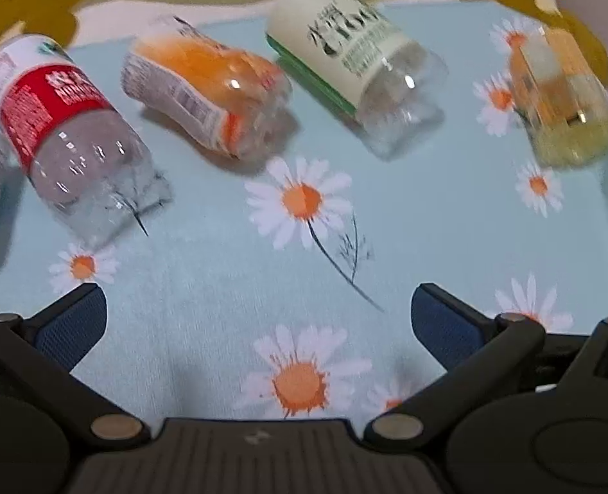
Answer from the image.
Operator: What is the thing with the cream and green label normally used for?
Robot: Holding a drink
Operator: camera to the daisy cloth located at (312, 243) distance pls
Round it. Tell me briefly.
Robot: The camera is 26cm from the daisy cloth located at (312, 243).
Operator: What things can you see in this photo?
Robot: Plastic bottles, a flowery cloth, gripper fingers
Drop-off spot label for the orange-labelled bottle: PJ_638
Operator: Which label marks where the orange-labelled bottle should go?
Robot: PJ_638
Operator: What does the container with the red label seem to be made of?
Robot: Clear plastic
